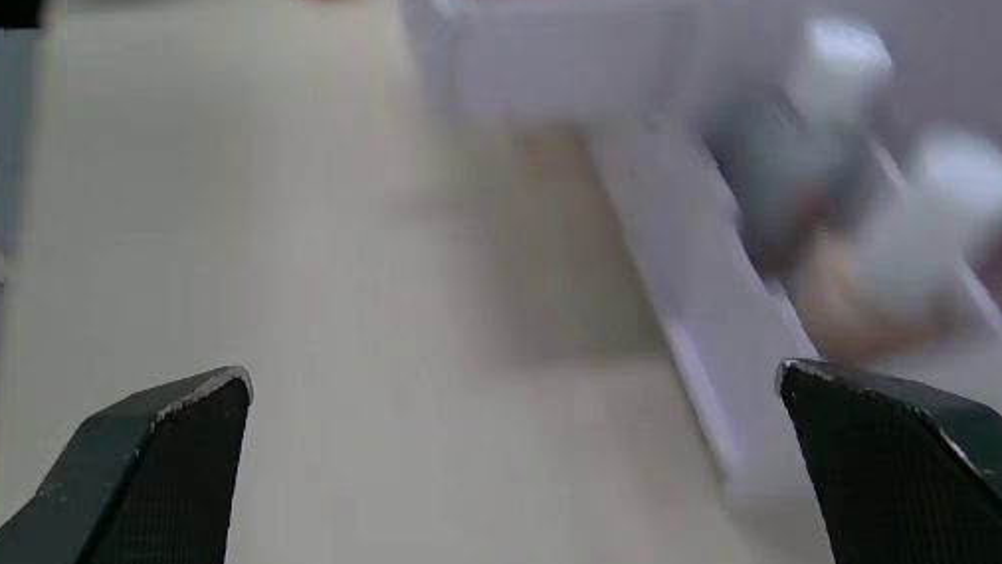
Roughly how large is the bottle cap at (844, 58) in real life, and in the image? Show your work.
Actual size: about 3.0 cm
Edge pixels: (821, 121), (858, 22)
Size in pixels = sqrt((858 - 821)^2 + (121 - 22)^2) = 106 px
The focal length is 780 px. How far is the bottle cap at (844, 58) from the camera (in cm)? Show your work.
Depth = focal length * actual size / size in pixels = 780 * 3.0 / 106 = 22.1 cm
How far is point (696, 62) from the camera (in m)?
0.244
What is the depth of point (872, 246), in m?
0.214
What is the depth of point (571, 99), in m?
0.252
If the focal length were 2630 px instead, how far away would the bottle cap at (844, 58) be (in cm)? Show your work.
Depth = focal length * actual size / size in pixels = 2630 * 3.0 / 106 = 74.4 cm
